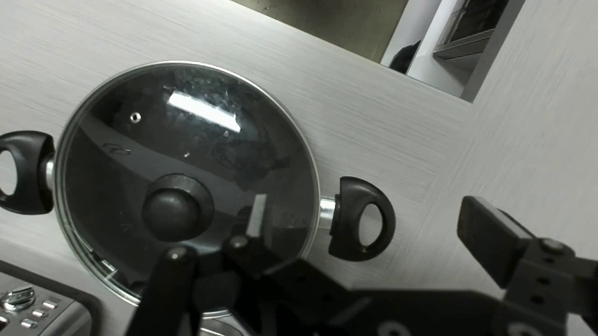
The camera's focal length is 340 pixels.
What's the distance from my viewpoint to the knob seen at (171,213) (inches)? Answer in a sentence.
The range from the camera to the knob seen at (171,213) is 10.4 inches.
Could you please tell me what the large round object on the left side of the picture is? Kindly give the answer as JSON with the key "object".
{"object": "pot with a glass lid"}
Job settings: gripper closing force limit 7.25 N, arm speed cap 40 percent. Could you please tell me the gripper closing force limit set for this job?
7.25 N
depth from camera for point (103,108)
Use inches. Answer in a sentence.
Point (103,108) lies at roughly 11.5 inches from the camera.
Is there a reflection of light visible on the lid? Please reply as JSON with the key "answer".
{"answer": "yes"}
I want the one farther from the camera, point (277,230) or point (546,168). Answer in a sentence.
From the camera's viewpoint, the farther of point (277,230) and point (546,168) is point (546,168).
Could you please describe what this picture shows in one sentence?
A view from above shows a pot with black side handles and a glass lid on a pale surface, with dark gripper parts along the bottom edge and part of a device with buttons in the lower left corner.
